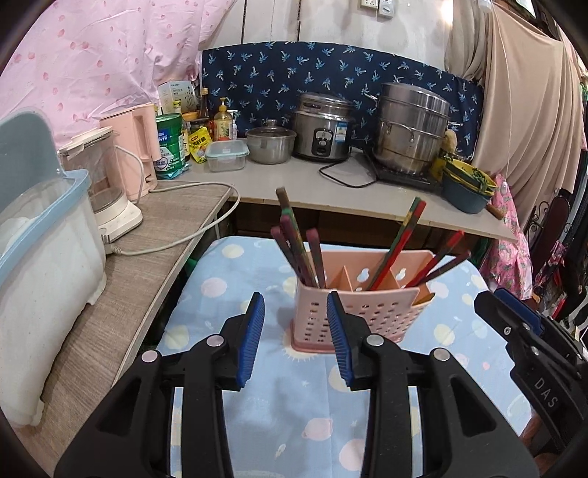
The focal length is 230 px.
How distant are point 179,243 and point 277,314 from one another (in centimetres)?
21.7

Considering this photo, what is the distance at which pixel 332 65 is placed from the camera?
0.797 metres

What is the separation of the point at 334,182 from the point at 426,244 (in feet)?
1.463

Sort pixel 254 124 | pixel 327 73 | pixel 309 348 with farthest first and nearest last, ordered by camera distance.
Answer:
pixel 254 124 → pixel 327 73 → pixel 309 348

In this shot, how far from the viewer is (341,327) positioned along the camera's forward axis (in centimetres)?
8.9

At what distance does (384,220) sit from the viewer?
70.8 centimetres

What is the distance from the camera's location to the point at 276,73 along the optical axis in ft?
2.799

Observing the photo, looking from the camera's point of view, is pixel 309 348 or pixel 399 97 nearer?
pixel 309 348

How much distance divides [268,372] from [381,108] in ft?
2.755

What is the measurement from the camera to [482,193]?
1.878 feet

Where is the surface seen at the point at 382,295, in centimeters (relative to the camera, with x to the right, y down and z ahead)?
(9.3, 6.0, 22.1)

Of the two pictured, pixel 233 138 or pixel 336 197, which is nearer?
pixel 336 197

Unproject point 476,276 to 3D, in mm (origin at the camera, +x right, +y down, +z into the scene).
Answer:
(473, 99, 440)

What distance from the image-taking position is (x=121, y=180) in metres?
0.404

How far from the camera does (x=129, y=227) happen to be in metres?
0.380

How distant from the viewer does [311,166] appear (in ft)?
2.653

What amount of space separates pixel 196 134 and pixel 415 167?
2.781 feet
